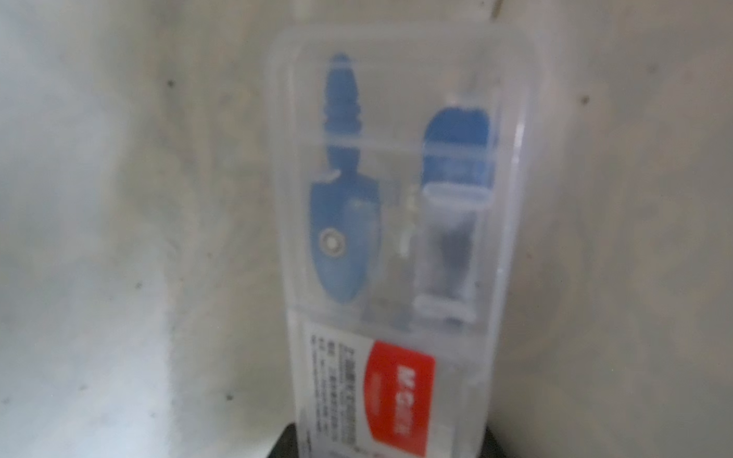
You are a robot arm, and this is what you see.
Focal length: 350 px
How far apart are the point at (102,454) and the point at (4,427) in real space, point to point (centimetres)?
About 2.0 cm
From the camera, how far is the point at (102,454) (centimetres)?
About 8.0 cm
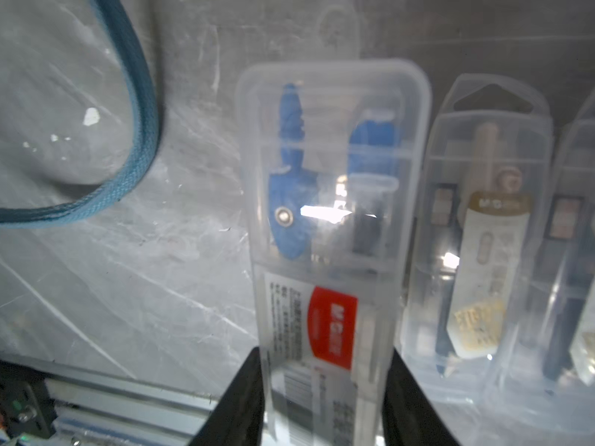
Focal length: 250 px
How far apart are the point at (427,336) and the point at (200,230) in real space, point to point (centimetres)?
About 14.1 cm
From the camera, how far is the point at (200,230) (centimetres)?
About 15.6 cm
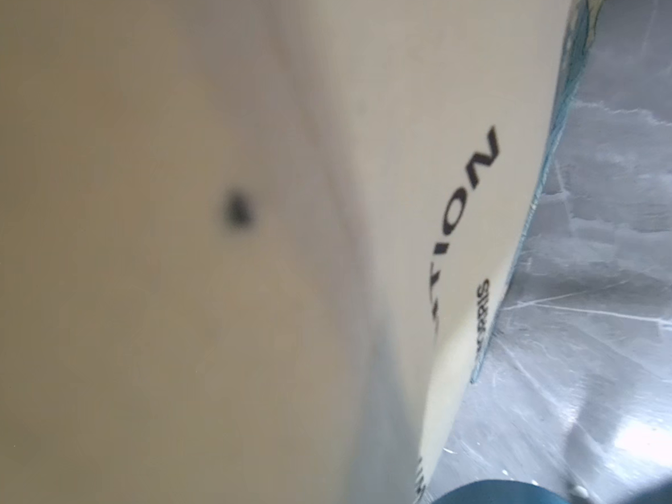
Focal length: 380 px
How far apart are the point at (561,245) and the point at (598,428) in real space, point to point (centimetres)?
About 12.0 cm
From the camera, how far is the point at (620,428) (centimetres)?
About 23.2 cm
